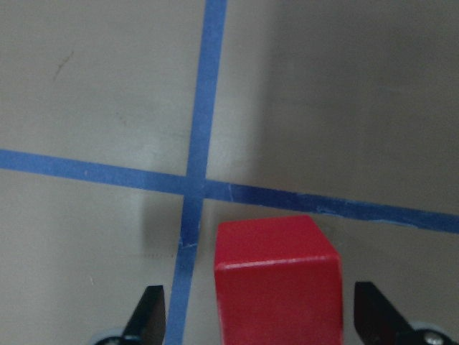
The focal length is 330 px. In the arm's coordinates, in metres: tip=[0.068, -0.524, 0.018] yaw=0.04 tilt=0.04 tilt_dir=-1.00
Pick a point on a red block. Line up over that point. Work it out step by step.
Red block: pixel (277, 266)
Where the gripper would land: (257, 293)
Gap right in the image ≈ 0.005 m
Gap up in the image ≈ 0.026 m
Image right, in the arm's axes = (cos(yaw), sin(yaw)) = (cos(0.04), sin(0.04)) = (0.999, 0.040)
Image up, in the arm's axes = (-sin(yaw), cos(yaw)) = (-0.040, 0.999)
Move = gap right × image right + gap up × image up = 0.005 × (0.999, 0.040) + 0.026 × (-0.040, 0.999) = (0.004, 0.026) m
New position = tip + move = (0.068, -0.524) + (0.004, 0.026) = (0.072, -0.498) m
Distance to move = √(0.004² + 0.026²) = 0.026 m
Lined up to begin with (within 0.02 m)? 0.026 ≥ 0.02, so no
